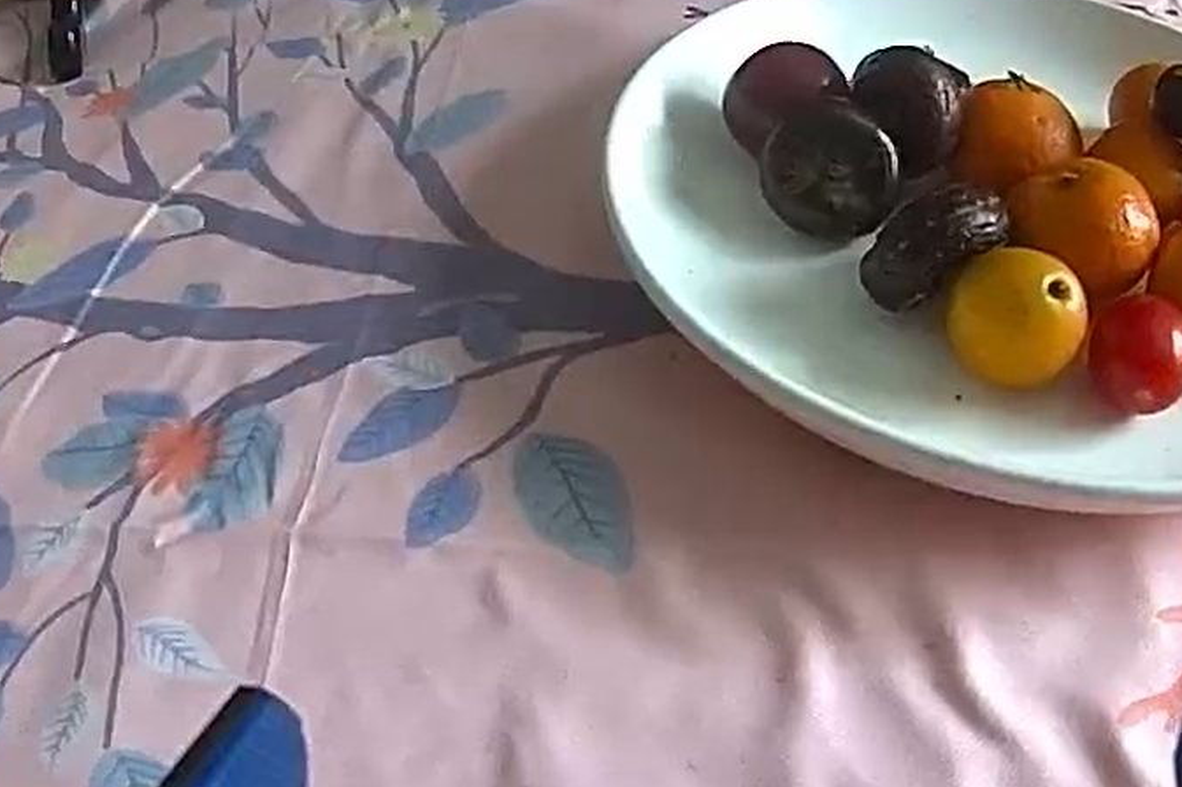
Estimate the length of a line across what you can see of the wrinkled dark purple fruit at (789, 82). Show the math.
Physical size ≈ 3.8 cm
Edge pixels: (726, 122), (829, 58)
Size in the image = √((829 - 726)² + (122 - 58)²) = 121 px
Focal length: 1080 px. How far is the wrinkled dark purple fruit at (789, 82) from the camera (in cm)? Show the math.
Distance = focal length · physical size / size in the image = 1080 · 3.8 / 121 = 33.9 cm
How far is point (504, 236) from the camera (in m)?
0.327
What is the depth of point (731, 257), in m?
0.311
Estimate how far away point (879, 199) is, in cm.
31.0
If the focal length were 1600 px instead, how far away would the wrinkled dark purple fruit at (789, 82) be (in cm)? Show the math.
Distance = focal length · physical size / size in the image = 1600 · 3.8 / 121 = 50.2 cm
